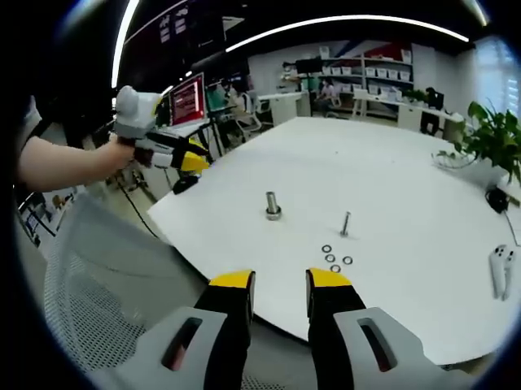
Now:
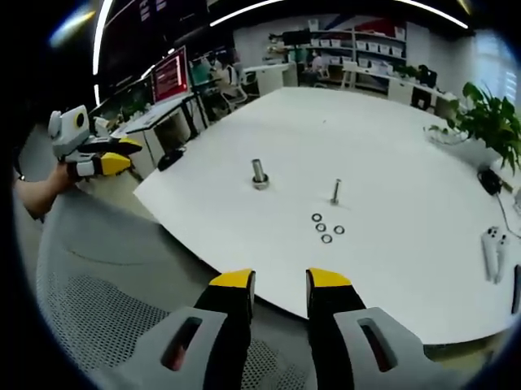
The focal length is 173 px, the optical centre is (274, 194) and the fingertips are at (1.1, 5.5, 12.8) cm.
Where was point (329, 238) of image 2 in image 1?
[337, 268]
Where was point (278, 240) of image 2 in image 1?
[287, 270]
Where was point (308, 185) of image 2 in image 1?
[319, 217]
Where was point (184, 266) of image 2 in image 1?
[195, 288]
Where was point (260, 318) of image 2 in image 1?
[264, 339]
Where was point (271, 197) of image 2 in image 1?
[283, 228]
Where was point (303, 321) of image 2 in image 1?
[307, 344]
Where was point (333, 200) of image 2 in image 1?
[342, 232]
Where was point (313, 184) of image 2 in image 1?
[323, 216]
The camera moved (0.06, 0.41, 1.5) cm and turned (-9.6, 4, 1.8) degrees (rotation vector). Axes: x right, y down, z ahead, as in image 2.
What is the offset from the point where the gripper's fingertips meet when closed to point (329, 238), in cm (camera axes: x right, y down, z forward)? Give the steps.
Match in image 1: (337, 268)
Lens distortion: too large to triangulate
Depth ~ 27.7 cm
Right of the camera ~ 9.4 cm
Down from the camera ~ 7.5 cm
From the fingertips = (right, down, depth) - fingertips = (9.4, 7.5, 27.7) - (1.1, 5.5, 12.8) = (8.3, 2.0, 14.9) cm
If I closed now, would that point be between the fingertips? no
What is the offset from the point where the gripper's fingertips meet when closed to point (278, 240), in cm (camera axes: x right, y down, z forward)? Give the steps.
Match in image 1: (287, 270)
Lens distortion: small
Corrected for the turn = (287, 270) rotated by (9.6, -4, -1.8) degrees = (276, 237)
Shift in y = 237 - 240 = -3 px, too small to triangulate
Depth ~ 28.9 cm
Right of the camera ~ 0.7 cm
Down from the camera ~ 8.0 cm
From the fingertips = (right, down, depth) - fingertips = (0.7, 8.0, 28.9) - (1.1, 5.5, 12.8) = (-0.4, 2.5, 16.1) cm
If I closed now, would that point be between the fingertips? no
